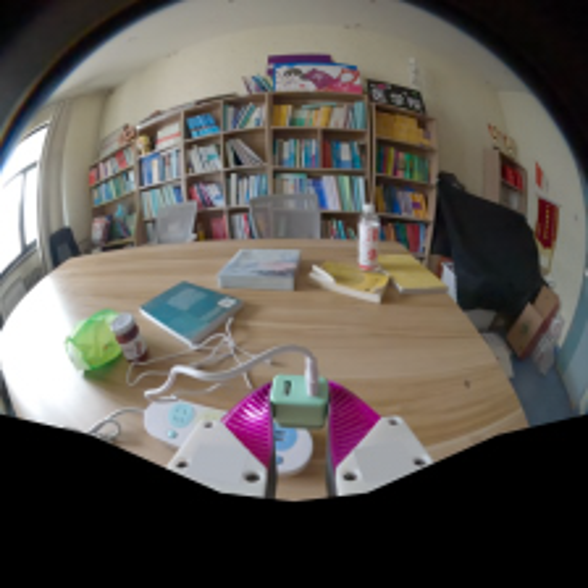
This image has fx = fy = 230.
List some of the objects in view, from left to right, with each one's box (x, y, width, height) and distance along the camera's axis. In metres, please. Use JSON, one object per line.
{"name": "brown jar", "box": [110, 312, 37, 50], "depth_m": 0.339}
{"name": "wooden bookshelf", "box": [121, 92, 317, 168], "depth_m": 1.578}
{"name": "teal book", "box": [139, 281, 105, 63], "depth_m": 0.485}
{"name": "white power strip", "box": [144, 402, 168, 73], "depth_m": 0.236}
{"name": "gray chair", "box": [155, 202, 42, 42], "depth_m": 1.829}
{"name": "gray book", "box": [218, 249, 81, 42], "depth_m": 0.635}
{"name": "gray chair", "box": [249, 194, 71, 45], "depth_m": 1.468}
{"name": "yellow book", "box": [310, 262, 78, 42], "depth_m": 0.608}
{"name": "clear plastic bottle", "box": [357, 205, 24, 65], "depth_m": 0.610}
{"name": "wooden bookshelf", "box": [370, 102, 68, 163], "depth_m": 1.549}
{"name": "yellow book", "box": [378, 255, 68, 39], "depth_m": 0.636}
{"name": "yellow book", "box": [412, 192, 16, 26], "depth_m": 1.738}
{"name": "cardboard box", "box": [441, 262, 55, 69], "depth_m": 1.413}

